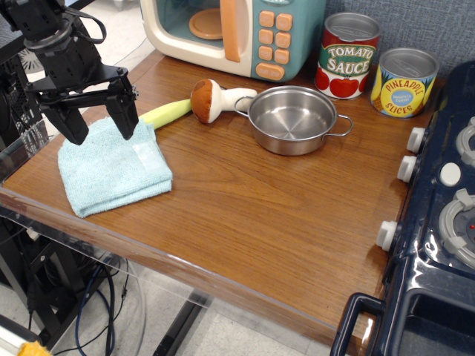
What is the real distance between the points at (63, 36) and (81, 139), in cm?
11.5
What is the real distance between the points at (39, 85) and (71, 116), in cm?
4.1
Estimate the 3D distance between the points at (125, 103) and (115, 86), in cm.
1.9
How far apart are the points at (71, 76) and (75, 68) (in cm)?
0.8
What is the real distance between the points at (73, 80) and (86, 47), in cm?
3.5
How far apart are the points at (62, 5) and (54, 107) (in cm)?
9.3
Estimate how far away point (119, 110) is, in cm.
40.2
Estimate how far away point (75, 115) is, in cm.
44.0
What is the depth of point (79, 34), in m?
0.388
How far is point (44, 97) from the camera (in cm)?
41.2
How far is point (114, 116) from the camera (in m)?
0.408
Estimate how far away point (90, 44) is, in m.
0.405
